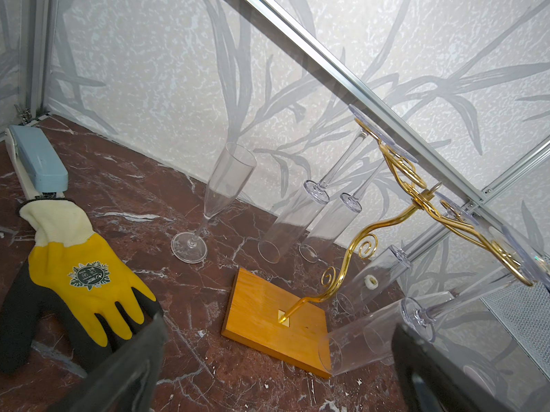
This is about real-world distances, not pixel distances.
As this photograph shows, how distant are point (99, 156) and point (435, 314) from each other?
2.057 ft

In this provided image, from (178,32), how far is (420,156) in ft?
2.289

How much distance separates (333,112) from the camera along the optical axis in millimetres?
590

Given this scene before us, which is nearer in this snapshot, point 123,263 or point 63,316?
point 63,316

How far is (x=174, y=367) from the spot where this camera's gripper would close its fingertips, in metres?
0.283

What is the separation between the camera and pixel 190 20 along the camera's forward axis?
45.0 cm

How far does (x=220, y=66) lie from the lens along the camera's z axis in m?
0.502

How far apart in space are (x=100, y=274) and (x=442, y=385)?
1.184 ft

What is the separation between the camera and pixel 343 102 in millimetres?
579

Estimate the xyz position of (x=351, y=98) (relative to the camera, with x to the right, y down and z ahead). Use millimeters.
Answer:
(193, -252, 575)

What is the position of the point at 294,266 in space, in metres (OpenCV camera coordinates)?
(0.051, 0.145, 0.587)

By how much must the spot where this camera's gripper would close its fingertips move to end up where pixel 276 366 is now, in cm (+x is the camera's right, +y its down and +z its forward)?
(0.3, 19.7, 28.4)

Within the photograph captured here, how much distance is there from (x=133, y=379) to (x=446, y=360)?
0.102 metres

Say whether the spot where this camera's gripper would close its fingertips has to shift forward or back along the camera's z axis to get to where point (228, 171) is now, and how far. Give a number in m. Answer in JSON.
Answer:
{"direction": "forward", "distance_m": 0.239}

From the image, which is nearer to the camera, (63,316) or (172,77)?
(63,316)

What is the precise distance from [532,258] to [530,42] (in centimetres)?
67.7

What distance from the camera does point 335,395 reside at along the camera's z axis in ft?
1.324

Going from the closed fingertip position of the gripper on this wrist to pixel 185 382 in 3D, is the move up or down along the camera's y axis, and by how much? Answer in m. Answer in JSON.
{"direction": "down", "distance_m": 0.161}

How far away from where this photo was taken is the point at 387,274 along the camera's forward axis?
15.47 inches

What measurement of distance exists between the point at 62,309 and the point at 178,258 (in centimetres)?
16.9

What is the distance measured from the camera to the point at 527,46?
1.796 feet

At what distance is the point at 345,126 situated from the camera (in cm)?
61.6

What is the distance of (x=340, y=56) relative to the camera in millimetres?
518

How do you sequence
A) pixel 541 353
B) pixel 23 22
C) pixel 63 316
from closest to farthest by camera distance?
pixel 63 316
pixel 23 22
pixel 541 353

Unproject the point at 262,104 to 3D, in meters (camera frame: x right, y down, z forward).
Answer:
(-0.030, -0.230, 0.558)

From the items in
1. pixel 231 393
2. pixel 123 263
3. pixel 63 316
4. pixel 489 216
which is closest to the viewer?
pixel 63 316

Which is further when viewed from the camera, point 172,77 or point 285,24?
point 172,77
